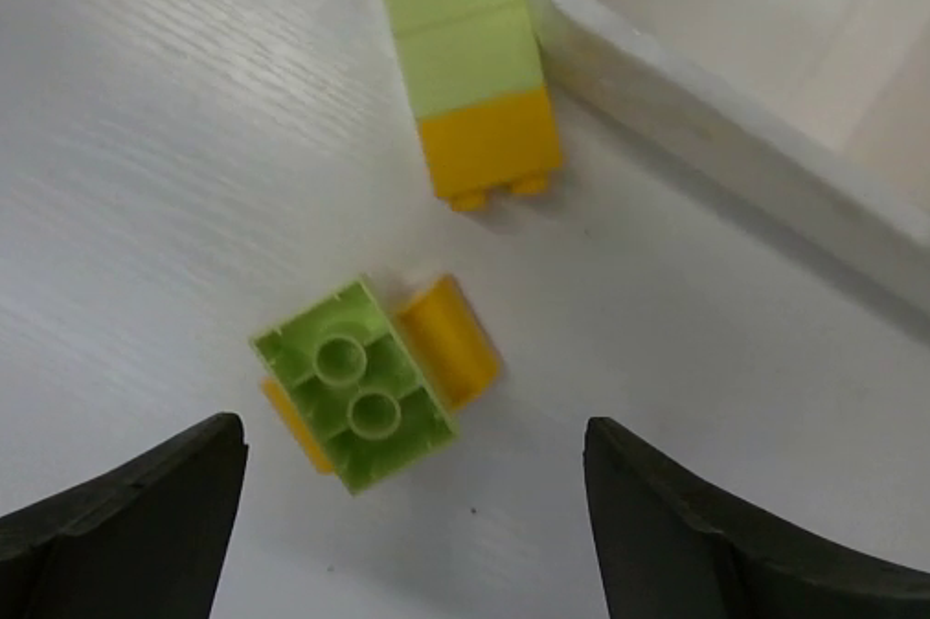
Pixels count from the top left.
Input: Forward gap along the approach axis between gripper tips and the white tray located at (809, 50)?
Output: 10.3 centimetres
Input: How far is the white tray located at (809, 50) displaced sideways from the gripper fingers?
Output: right: 10.5 centimetres
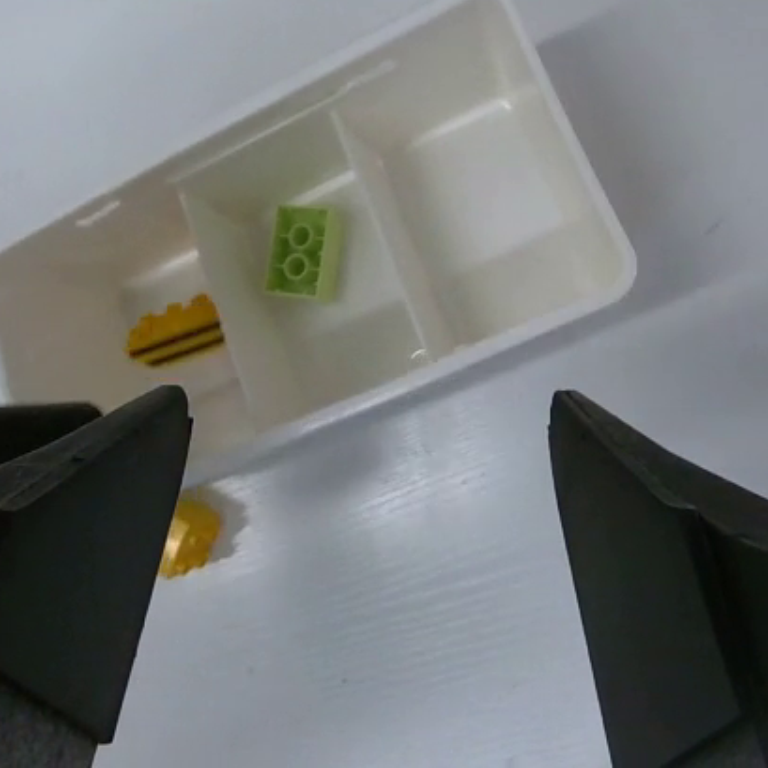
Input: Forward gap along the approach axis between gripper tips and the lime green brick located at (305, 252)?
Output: 18.7 centimetres
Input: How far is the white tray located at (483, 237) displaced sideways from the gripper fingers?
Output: right: 5.0 centimetres
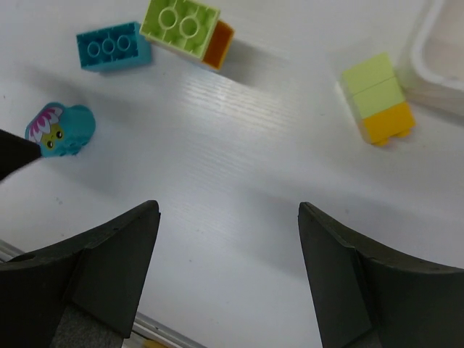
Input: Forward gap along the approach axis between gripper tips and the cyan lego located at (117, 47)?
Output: 16.8 centimetres
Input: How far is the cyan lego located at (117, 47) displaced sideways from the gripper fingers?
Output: left: 10.5 centimetres
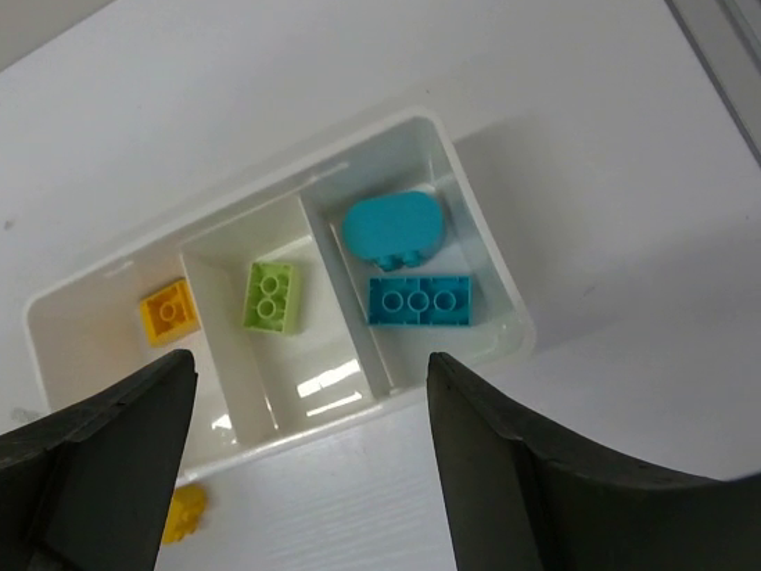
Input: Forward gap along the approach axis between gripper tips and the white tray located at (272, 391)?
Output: 11.1 centimetres
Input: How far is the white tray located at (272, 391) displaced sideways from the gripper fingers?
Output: left: 3.5 centimetres
